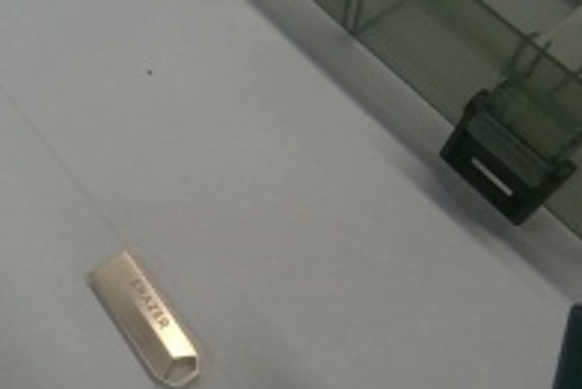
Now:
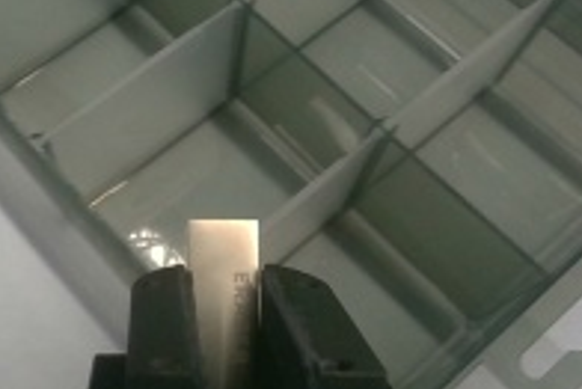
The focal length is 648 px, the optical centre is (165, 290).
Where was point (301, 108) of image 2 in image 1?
out of view
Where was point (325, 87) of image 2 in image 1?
out of view
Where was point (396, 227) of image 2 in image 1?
out of view
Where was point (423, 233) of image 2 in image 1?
out of view
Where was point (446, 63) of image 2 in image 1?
out of view
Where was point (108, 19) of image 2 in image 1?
out of view
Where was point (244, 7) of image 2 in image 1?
out of view
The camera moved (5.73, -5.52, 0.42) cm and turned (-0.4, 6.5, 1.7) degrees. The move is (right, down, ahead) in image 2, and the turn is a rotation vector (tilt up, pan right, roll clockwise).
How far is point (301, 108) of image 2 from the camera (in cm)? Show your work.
Same point in image 1: out of view, so can't triangulate
Estimated depth ≈ 17.0 cm
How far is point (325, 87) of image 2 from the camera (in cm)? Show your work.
Same point in image 1: out of view, so can't triangulate
Estimated depth ≈ 15.5 cm
